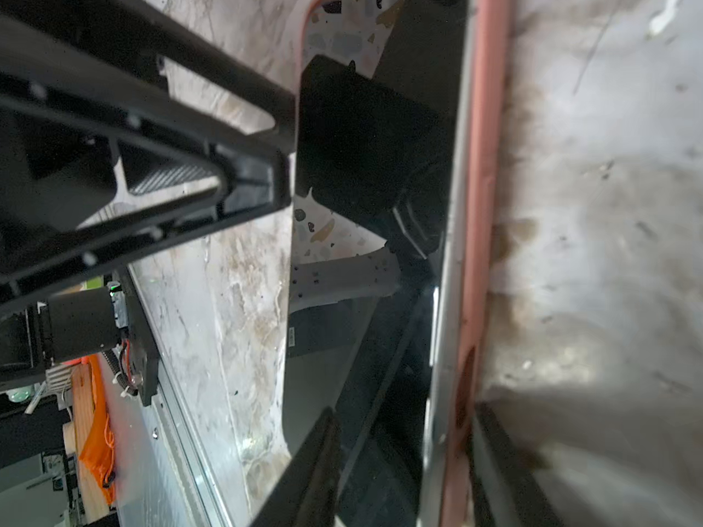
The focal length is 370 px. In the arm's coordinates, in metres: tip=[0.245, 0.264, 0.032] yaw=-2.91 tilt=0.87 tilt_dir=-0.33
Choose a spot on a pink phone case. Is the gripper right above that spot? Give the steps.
Pink phone case: at (494, 48)
Spot straight below the gripper: (402, 426)
Error right in the image ≈ 0.023 m
Error up in the image ≈ 0.084 m
Image right, in the arm's axes = (cos(yaw), sin(yaw)) = (cos(-2.91), sin(-2.91)) = (-0.973, -0.230)
Image up, in the arm's axes = (-sin(yaw), cos(yaw)) = (0.230, -0.973)
Move = error right · image right + error up · image up = 0.023 · (-0.973, -0.230) + 0.084 · (0.230, -0.973) = (-0.003, -0.087) m
New position = tip + move = (0.245, 0.264) + (-0.003, -0.087) = (0.242, 0.177) m
Distance to move = √((-0.003)² + (-0.087)²) = 0.087 m
Lined up (within 0.02 m)? 0.087 ≥ 0.02, so no
